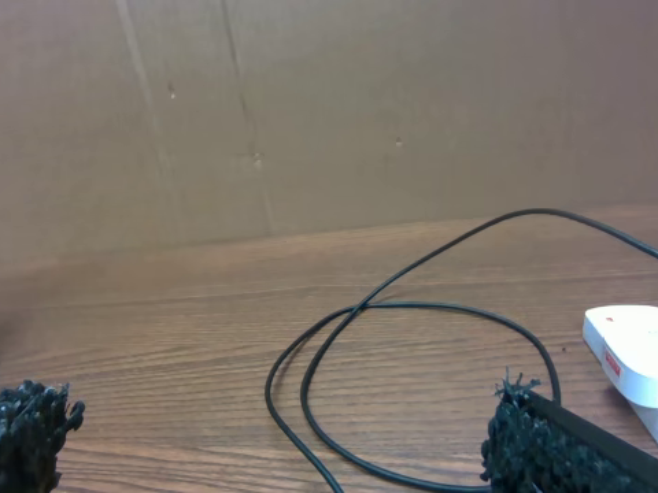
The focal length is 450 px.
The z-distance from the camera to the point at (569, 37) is 519 mm.
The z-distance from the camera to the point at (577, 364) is 359 mm.
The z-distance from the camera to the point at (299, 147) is 603 mm.
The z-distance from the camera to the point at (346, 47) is 545 mm.
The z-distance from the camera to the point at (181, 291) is 549 mm.
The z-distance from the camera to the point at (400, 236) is 600 mm.
